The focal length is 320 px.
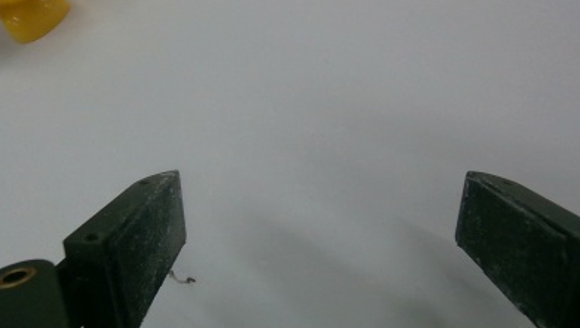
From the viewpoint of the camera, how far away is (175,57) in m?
0.193

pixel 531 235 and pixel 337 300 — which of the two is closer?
pixel 531 235

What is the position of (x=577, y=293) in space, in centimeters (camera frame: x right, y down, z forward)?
(5.4, 2.4, 5.9)

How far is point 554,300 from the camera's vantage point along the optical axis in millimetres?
63

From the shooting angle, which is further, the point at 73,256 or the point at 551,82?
the point at 551,82

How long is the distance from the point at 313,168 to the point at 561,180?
3.58 inches

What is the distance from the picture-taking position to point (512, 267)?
0.238ft

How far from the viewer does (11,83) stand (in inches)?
8.05

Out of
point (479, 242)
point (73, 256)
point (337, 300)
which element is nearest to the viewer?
point (73, 256)

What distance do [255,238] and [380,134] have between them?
0.223 feet

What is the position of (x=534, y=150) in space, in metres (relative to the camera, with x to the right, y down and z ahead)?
(0.095, -0.005, 0.123)

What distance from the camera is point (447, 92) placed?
0.477 ft

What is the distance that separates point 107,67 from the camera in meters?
0.198

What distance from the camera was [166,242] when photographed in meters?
0.086

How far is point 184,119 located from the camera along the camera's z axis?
0.162 m

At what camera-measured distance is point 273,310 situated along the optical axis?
10.5cm

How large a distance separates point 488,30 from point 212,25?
0.158m

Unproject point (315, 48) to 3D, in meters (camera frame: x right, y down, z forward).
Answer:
(0.014, -0.063, 0.177)

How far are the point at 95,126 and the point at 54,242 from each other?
64mm

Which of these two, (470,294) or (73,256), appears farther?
(470,294)

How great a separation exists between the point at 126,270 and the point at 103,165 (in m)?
0.105

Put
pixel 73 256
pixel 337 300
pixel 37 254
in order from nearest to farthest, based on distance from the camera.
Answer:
pixel 73 256, pixel 337 300, pixel 37 254

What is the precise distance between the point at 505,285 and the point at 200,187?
0.362 ft
